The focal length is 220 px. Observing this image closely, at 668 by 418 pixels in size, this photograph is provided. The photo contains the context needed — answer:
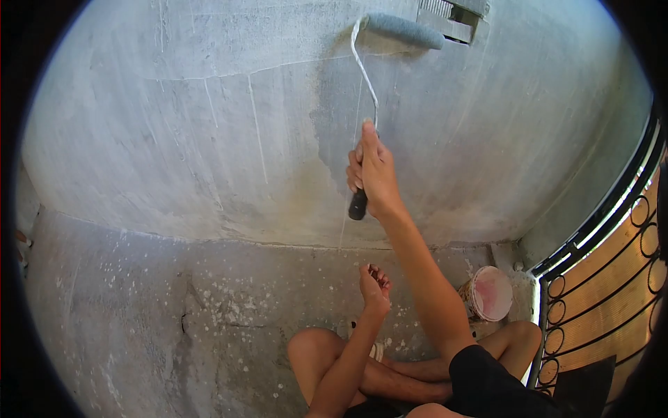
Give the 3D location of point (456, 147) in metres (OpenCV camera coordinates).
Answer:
(0.231, -0.134, 0.390)

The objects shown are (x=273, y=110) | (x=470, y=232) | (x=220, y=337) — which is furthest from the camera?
(x=470, y=232)

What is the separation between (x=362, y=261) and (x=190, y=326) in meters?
0.639

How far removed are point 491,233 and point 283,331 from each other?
0.792 m

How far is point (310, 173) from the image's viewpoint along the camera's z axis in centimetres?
45.2

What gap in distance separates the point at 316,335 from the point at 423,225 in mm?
419

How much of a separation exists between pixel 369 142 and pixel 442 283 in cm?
23.0

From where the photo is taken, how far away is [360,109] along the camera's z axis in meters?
0.341

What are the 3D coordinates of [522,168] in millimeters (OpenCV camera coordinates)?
(473, -115, 418)

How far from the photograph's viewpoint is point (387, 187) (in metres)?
0.284

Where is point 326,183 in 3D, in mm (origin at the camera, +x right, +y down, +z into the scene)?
(-41, -64, 477)

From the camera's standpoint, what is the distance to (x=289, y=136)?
14.92 inches

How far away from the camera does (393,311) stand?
60.1cm

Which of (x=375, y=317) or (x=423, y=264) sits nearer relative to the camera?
(x=423, y=264)

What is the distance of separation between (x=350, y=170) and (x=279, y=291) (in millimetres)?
472

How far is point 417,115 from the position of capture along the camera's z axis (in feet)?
1.125

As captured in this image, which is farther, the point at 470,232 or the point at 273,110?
the point at 470,232

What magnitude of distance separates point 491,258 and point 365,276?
0.583 meters

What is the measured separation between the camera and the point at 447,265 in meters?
0.698

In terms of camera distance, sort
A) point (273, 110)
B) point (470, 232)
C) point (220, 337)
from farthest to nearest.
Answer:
point (470, 232) → point (220, 337) → point (273, 110)

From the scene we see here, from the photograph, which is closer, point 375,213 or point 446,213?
point 375,213

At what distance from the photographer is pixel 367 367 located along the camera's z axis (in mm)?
388

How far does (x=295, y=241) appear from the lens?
67.9cm
